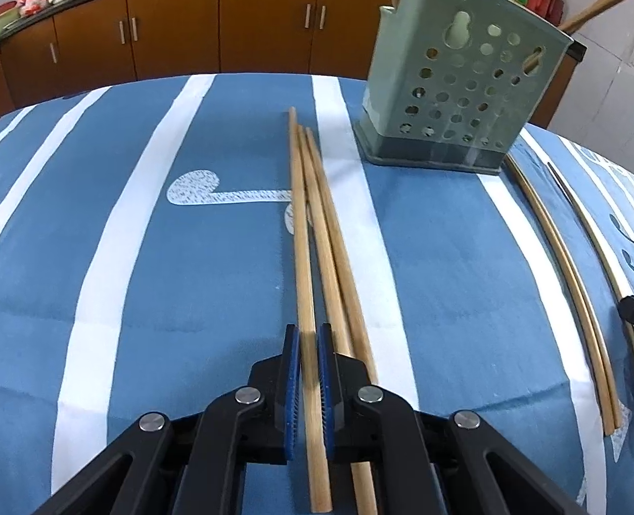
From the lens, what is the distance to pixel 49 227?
0.474ft

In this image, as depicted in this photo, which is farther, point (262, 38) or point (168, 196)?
point (262, 38)

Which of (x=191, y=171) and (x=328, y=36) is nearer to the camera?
(x=191, y=171)

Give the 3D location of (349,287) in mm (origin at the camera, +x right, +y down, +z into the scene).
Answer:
(15, 14, 146)

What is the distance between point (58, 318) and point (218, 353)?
0.088 meters

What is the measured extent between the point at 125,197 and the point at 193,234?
61 millimetres

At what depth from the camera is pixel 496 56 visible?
5.63 inches

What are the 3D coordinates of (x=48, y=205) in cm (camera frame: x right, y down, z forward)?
(-18.6, -3.6, 15.4)

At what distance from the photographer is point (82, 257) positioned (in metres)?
0.137

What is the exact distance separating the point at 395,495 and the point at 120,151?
0.253m

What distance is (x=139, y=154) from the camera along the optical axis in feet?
0.630

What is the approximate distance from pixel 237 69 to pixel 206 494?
1.392m

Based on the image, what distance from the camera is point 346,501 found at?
0.300 ft

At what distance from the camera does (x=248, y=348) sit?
0.410 feet

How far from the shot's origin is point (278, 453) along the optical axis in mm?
60

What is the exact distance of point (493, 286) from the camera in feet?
0.529

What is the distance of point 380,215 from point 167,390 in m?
0.147

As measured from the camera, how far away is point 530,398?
0.399ft

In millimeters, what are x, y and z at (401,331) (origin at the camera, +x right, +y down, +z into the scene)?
(39, 34, 139)

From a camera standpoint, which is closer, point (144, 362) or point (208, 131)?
point (144, 362)

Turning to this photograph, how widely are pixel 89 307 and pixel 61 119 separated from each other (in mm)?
250

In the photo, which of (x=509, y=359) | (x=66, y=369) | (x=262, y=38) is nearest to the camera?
(x=66, y=369)

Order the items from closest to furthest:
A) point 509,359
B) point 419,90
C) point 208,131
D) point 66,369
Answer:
point 66,369, point 509,359, point 419,90, point 208,131
